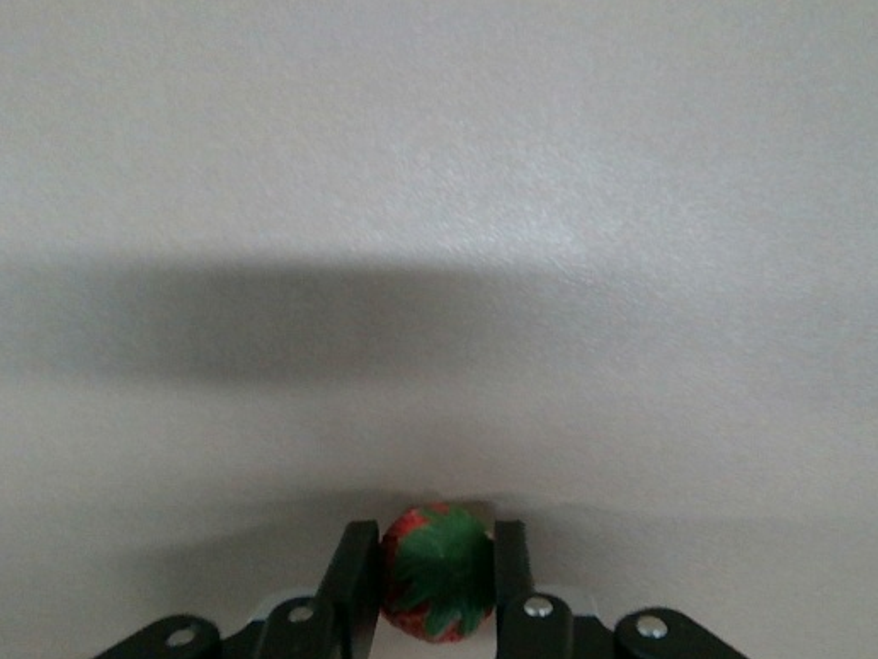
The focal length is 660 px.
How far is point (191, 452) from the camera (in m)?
0.159
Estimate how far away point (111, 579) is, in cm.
16.0
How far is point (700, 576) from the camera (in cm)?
16.9
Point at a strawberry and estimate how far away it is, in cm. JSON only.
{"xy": [436, 547], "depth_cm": 14.3}
